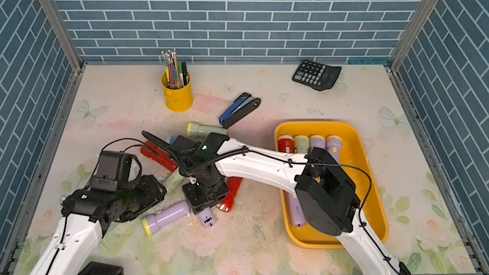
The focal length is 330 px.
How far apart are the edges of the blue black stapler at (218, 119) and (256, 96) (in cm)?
14.9
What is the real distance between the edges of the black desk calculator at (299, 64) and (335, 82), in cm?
14.5
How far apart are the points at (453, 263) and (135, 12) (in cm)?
113.5
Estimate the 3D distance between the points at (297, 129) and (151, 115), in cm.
46.7
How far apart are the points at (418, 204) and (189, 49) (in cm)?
86.8
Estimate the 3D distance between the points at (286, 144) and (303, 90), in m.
0.266
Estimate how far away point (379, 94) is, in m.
1.171
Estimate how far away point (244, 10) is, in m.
1.108
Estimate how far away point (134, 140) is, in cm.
69.6
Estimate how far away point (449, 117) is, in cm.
98.4
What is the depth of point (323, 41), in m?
1.212
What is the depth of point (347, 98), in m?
1.153
